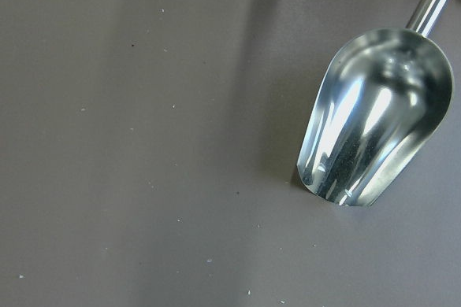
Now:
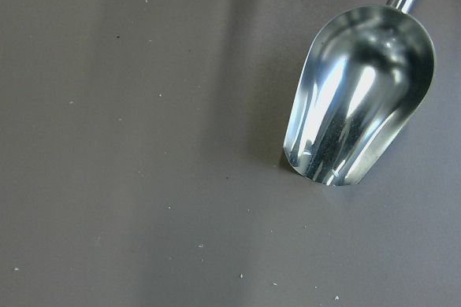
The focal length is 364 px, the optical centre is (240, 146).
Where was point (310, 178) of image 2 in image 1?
[323, 196]
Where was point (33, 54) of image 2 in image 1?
[46, 59]
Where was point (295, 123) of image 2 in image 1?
[310, 140]
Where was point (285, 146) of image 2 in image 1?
[299, 163]
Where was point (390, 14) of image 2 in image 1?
[409, 37]
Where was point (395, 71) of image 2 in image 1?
[411, 93]
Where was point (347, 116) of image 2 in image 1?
[362, 136]
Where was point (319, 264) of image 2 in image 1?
[327, 284]
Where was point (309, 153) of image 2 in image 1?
[323, 170]
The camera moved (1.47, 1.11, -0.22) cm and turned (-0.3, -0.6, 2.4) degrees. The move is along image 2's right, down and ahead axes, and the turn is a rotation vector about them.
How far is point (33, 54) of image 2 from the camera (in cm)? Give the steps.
Match in image 1: (46, 59)
Lens distortion: small
Without the rotation = (46, 59) rotated by (0.3, 0.6, -2.4) degrees = (47, 66)
Parallax in x = 47 - 33 = 14 px
Pixels from centre = 47 - 240 = -193 px
Depth = (focal length * move right - pixels from centre * move ahead) / parallax = (364 * 1.47 - (-193) * (-0.22)) / 14 = (535.08 - 42.46) / 14 = 492.62 / 14 = 35.2 cm
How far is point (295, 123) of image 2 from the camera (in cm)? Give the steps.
Match in image 1: (310, 140)
Lens distortion: small
Without the rotation = (310, 140) rotated by (0.3, 0.6, -2.4) degrees = (314, 135)
Parallax in x = 314 - 295 = 19 px
Pixels from centre = 314 - 240 = 74 px
Depth = (focal length * move right - pixels from centre * move ahead) / parallax = (364 * 1.47 - 74 * (-0.22)) / 19 = (535.08 - (-16.28)) / 19 = 551.36 / 19 = 29.0 cm
